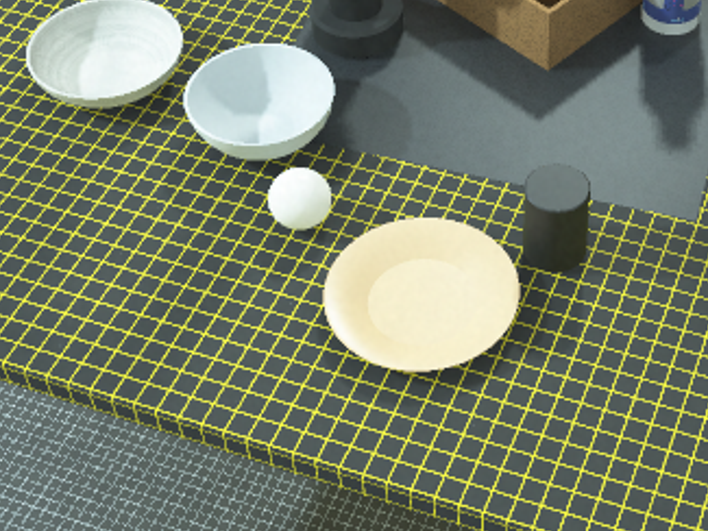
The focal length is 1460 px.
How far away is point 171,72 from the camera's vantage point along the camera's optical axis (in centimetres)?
142.7

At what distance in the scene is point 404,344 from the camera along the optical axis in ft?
4.039

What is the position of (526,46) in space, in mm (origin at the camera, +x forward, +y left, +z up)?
(1441, -170, 218)

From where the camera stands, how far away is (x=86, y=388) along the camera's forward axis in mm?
1236

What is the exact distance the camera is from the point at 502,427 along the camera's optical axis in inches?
46.34

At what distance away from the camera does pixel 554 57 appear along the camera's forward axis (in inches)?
56.35

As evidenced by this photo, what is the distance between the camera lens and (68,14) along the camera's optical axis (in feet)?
4.869

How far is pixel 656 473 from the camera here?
3.731 ft

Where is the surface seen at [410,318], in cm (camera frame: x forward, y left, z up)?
(124.9, -4.8, -4.5)

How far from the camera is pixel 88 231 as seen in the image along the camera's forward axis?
1.345 meters

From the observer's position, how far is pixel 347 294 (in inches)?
49.64
